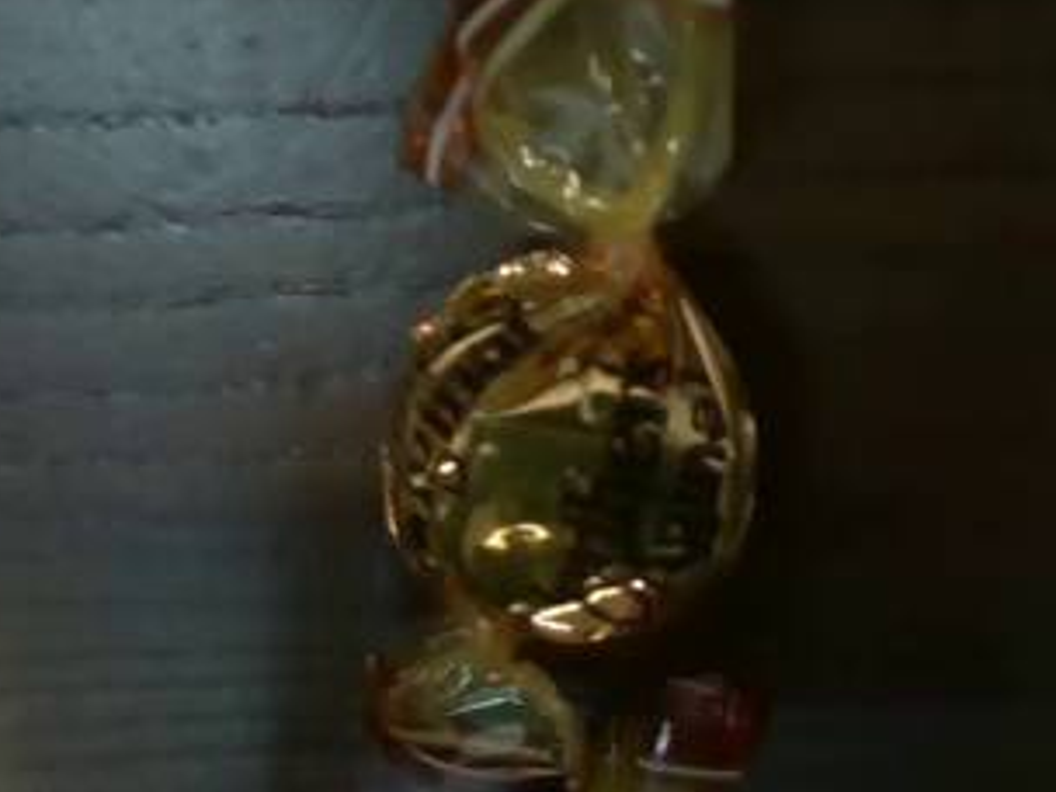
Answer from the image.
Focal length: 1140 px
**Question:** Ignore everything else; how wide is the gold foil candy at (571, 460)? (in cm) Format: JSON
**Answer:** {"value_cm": 2.2}

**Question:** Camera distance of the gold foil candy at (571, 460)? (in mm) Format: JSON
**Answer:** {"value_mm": 65}

